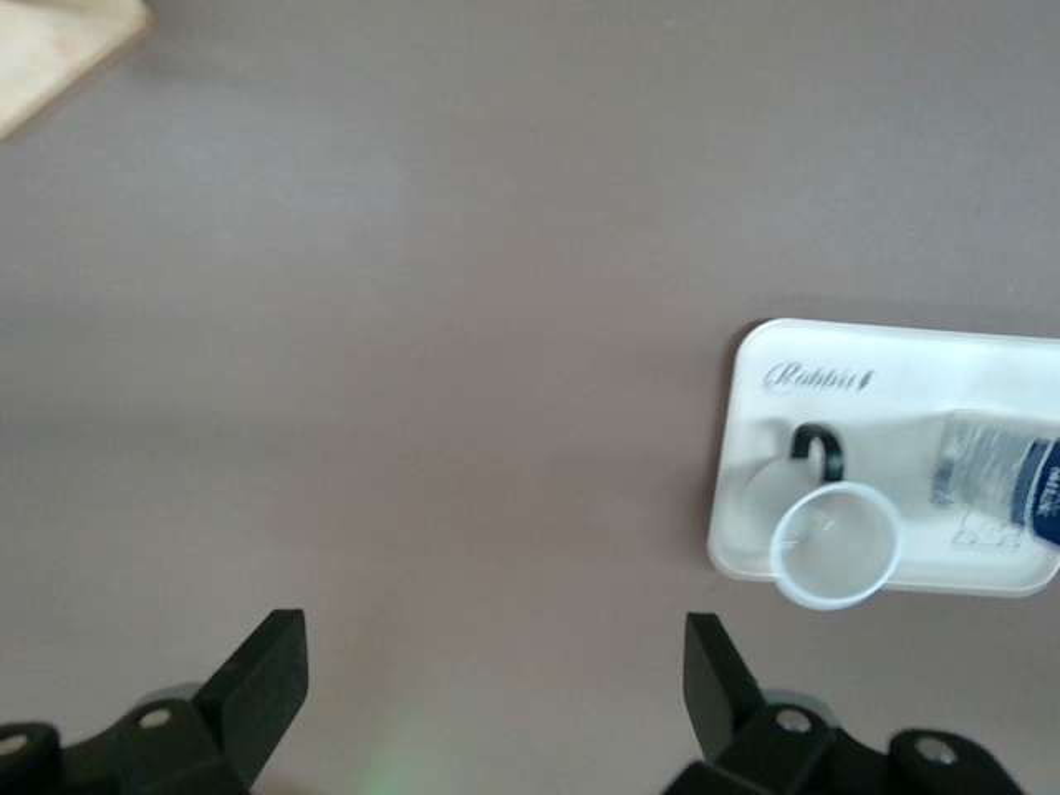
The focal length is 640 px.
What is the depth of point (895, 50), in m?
0.472
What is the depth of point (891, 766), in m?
0.097
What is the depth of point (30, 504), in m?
0.539
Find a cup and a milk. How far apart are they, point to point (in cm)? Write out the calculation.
Cup: pixel (837, 544), depth ≈ 52.9 cm
Milk: pixel (1011, 481), depth ≈ 45.2 cm
Offset in the image plane ≈ 10.7 cm
Depth offset = 52.9 − 45.2 = 7.7 cm
Straight-line distance = √(offset in the image plane² + depth offset²) = √(10.7² + 7.7²) = 13.2 cm
